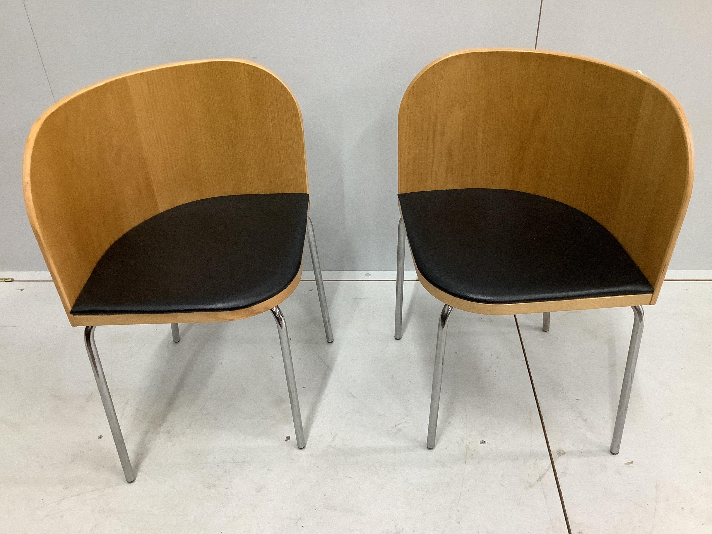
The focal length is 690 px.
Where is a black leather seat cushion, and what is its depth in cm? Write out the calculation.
Position in the image: (513, 248)
Endpoints: (404, 223), (650, 285)
Size in the image = sqrt((650 - 404)**2 + (285 - 223)**2) = 254 px
Actual size ~ 42.6 cm
Distance from the camera = focal length * actual size / size in the image = 690 * 42.6 / 254 = 115.7 cm
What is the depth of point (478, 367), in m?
1.478
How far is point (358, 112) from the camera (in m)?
1.521
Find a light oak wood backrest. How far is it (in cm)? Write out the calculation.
Position in the image: (554, 142)
Endpoints: (404, 94), (690, 184)
Size in the image = sqrt((690 - 404)**2 + (184 - 94)**2) = 300 px
Actual size ~ 54.5 cm
Distance from the camera = focal length * actual size / size in the image = 690 * 54.5 / 300 = 125.3 cm
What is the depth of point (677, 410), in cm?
135.4
